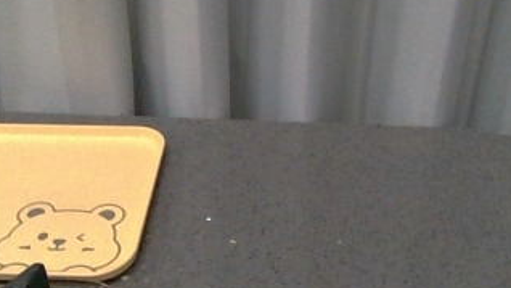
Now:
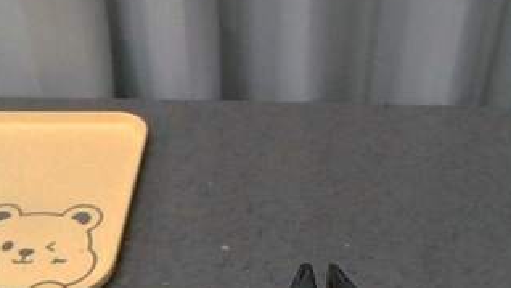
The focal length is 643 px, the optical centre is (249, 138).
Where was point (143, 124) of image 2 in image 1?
[161, 137]
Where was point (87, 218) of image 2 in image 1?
[112, 214]
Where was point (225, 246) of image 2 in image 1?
[233, 241]
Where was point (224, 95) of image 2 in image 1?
[232, 115]
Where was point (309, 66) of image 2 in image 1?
[309, 89]
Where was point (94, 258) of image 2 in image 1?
[118, 247]
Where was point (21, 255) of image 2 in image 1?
[55, 243]
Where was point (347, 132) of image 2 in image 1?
[343, 148]
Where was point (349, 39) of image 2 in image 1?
[346, 66]
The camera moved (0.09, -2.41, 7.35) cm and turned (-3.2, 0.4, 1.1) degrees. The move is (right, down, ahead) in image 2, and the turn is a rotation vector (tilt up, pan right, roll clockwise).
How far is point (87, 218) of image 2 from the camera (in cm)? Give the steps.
In image 1: (112, 214)
Lens distortion: small
With the camera's turn undone = (112, 214) rotated by (3.2, -0.4, -1.1) degrees = (109, 181)
Shift in y = 181 - 218 = -37 px
Pixels from centre = 181 - 138 = 43 px
Depth = (focal length * move down - pixels from centre * move ahead) / shift = (643 * (-2.41) - 43 * 7.35) / (-37) = (-1549.63 - 316.05) / (-37) = -1865.68 / (-37) = 50.4 cm
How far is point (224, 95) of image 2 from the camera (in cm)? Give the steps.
In image 1: (232, 115)
Lens distortion: small
With the camera's turn undone = (232, 115) rotated by (3.2, -0.4, -1.1) degrees = (227, 79)
Shift in y = 79 - 95 = -16 px
Pixels from centre = 79 - 138 = -59 px
Depth = (focal length * move down - pixels from centre * move ahead) / shift = (643 * (-2.41) - (-59) * 7.35) / (-16) = (-1549.63 - (-433.65)) / (-16) = -1115.98 / (-16) = 69.7 cm
